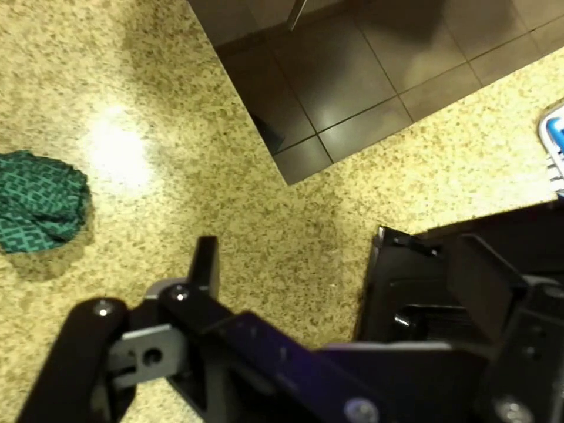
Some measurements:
The estimated depth of the surface at column 162, row 258 from the camera is 35 cm.
The distance between the lens and the surface at column 443, row 84 is 157 cm.
In the real scene, the surface at column 12, row 258 and the surface at column 485, row 265 are separated by 32 cm, point to point.
From the surface at column 147, row 168 to the surface at column 281, row 196 it is 12 cm.
Along the optical axis, the surface at column 281, row 196 is offset behind the surface at column 485, row 265 by 25 cm.
The distance of the surface at column 162, row 258 from the surface at column 480, row 322 is about 26 cm.
In this image, the depth of the surface at column 147, row 168 is roughly 36 cm.
Relative to the camera, the surface at column 480, row 322 sits at a depth of 14 cm.
